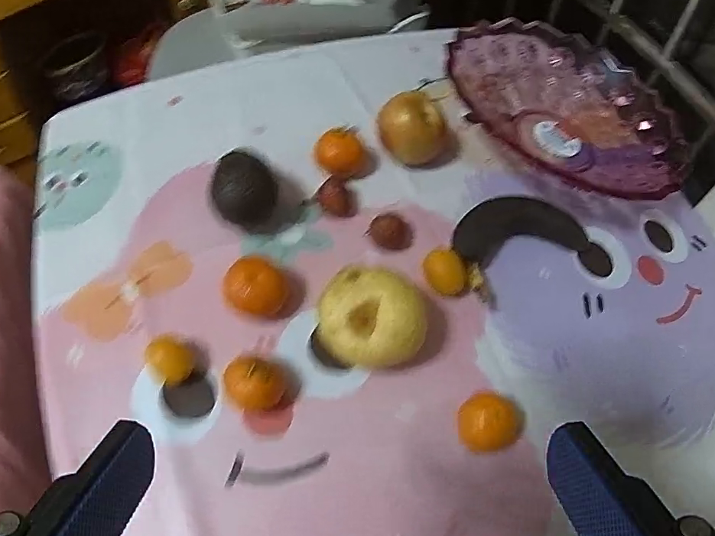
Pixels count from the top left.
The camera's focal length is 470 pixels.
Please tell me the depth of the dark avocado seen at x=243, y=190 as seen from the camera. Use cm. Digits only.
33.9

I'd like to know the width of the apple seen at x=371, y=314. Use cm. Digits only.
7.0

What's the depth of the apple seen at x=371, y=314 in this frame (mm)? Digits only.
296

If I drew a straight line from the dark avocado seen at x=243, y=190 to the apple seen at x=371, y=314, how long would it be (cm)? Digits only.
13.6

